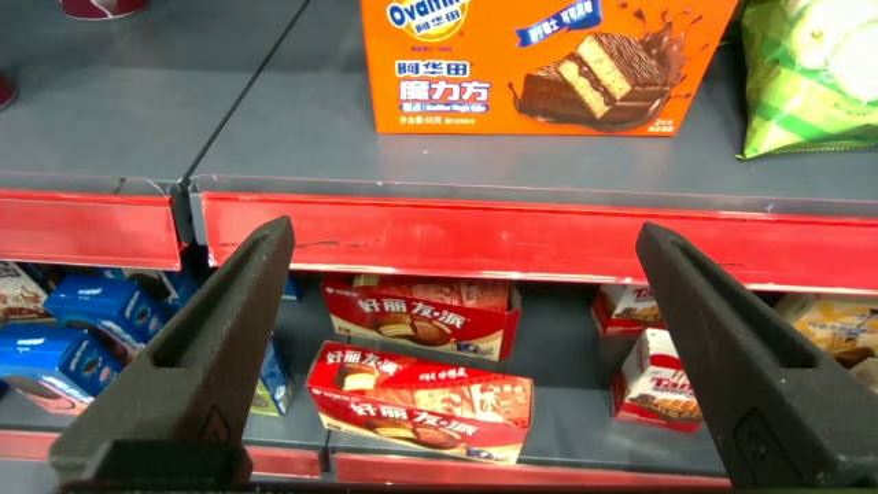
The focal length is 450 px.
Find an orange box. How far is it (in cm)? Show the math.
Position in the image: (580, 67)
Edge pixels: (369, 67), (705, 67)
Size in pixels = 705 - 369 = 336 px
Actual size ~ 17.7 cm
Distance = focal length * actual size / size in pixels = 450 * 17.7 / 336 = 23.7 cm
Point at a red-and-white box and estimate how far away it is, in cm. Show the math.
Position in the image: (446, 409)
Edge pixels: (308, 382), (528, 424)
Size in pixels = sqrt((528 - 308)**2 + (424 - 382)**2) = 224 px
Actual size ~ 24.1 cm
Distance = focal length * actual size / size in pixels = 450 * 24.1 / 224 = 48.4 cm
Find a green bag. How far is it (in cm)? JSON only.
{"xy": [810, 36], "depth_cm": 23.5}
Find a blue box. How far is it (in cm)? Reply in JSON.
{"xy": [59, 368], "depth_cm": 48.0}
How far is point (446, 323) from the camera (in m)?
0.592
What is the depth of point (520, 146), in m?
0.261
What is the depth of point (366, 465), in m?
0.555
